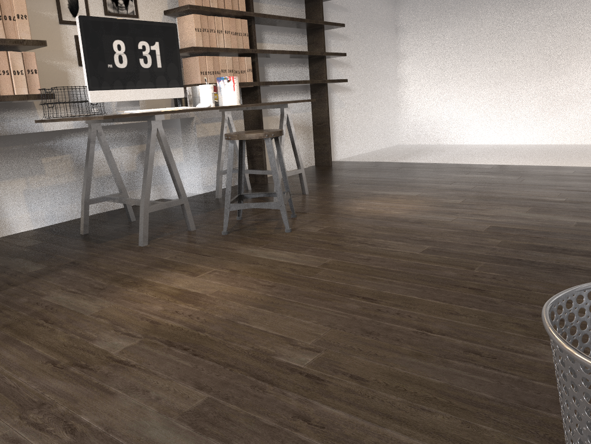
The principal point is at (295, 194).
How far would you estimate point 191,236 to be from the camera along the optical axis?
8.88ft

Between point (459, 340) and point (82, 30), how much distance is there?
2.35m

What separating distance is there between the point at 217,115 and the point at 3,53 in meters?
1.72

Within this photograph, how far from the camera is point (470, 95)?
591cm

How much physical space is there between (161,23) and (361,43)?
10.3 ft

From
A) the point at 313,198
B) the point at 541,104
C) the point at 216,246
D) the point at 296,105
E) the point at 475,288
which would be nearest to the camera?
the point at 475,288

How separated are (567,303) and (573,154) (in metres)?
3.57

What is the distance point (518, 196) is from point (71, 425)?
2722mm

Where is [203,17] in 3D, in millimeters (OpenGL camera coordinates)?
(-642, 1240, -3562)

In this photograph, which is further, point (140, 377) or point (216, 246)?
point (216, 246)

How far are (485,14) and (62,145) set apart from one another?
4.62 m

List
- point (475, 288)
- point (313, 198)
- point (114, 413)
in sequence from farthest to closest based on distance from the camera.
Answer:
point (313, 198)
point (475, 288)
point (114, 413)

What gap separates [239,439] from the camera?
3.47 ft

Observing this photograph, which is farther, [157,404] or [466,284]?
[466,284]

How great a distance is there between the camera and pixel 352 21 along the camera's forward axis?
553cm

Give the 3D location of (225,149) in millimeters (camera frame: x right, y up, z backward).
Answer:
(-566, 372, -4156)

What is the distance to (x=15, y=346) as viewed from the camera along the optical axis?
5.12 feet

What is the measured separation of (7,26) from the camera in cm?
257

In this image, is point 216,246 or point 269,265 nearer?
point 269,265

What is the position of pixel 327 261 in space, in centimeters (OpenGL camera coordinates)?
(13, -28, -215)

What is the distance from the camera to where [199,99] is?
3.34 metres

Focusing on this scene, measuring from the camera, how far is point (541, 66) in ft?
17.7

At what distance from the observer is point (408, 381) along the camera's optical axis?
122cm
